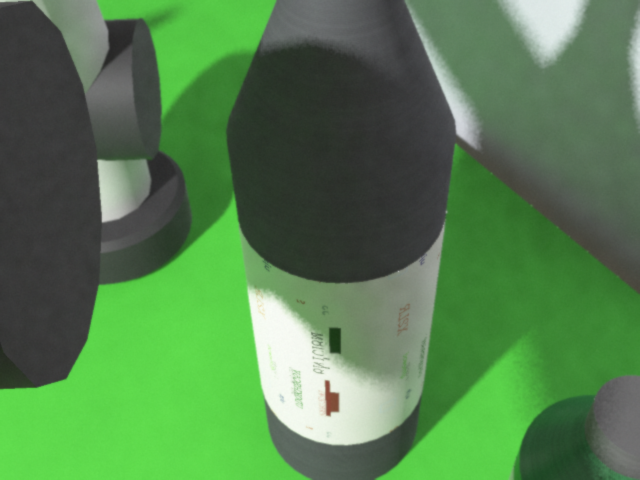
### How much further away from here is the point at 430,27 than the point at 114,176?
Around 112 mm deeper.

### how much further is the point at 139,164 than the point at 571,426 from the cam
About 172 mm further away.

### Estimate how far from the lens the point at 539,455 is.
272 mm.

